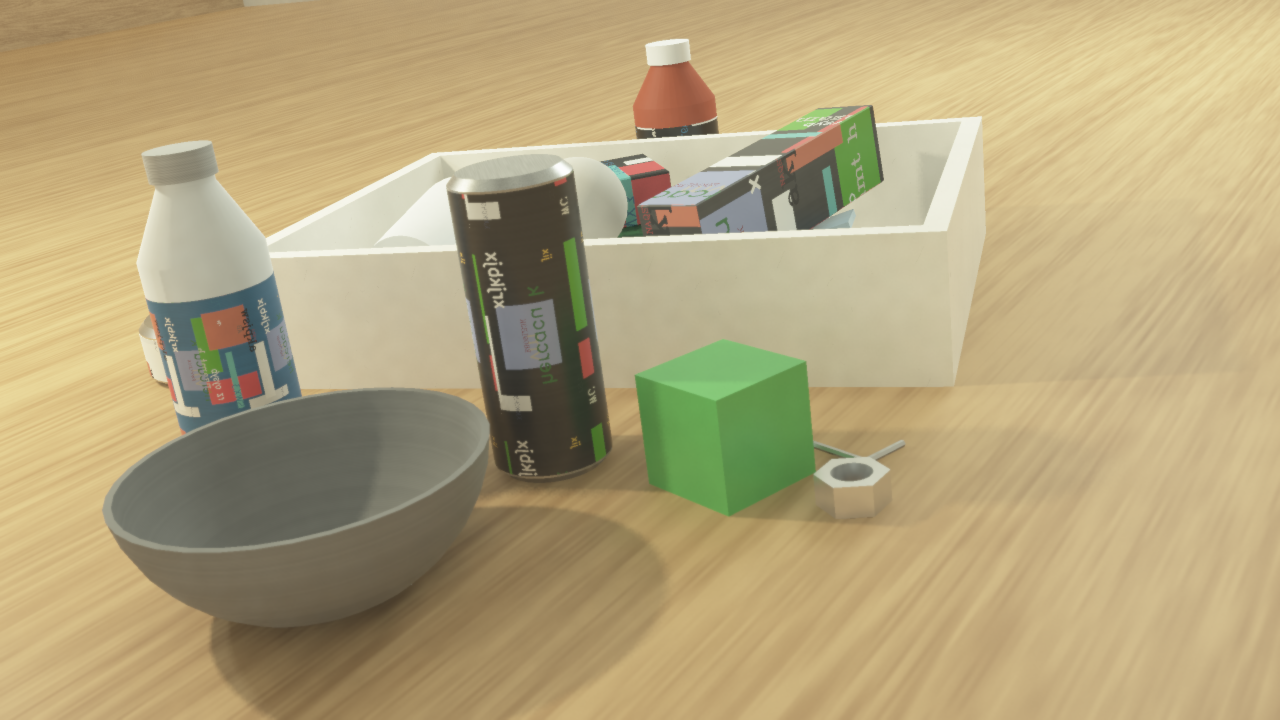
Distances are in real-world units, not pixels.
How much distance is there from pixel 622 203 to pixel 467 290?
210 millimetres

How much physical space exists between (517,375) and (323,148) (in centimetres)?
101.8

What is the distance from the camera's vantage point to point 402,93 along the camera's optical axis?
72.93 inches

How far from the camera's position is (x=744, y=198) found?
683 mm

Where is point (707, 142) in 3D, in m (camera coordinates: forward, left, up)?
(0.861, -0.044, 0.143)

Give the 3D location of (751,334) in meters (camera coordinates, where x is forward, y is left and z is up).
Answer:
(0.630, -0.054, 0.012)

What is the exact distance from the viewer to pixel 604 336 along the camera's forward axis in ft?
2.146

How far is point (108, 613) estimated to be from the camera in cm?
50.4

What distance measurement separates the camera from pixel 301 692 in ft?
1.427

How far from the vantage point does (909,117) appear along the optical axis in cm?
123.1

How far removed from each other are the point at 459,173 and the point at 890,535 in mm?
226

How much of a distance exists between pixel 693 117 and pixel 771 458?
16.61 inches

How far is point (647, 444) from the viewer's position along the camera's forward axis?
21.42 inches

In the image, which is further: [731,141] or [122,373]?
[731,141]

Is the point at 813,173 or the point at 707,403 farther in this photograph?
the point at 813,173

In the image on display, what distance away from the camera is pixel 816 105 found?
1.352 metres

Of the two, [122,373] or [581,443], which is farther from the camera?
[122,373]

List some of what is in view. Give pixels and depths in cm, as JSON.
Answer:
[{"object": "bottle", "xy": [210, 293], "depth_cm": 56.9}, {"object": "nut", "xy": [853, 487], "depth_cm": 49.6}]
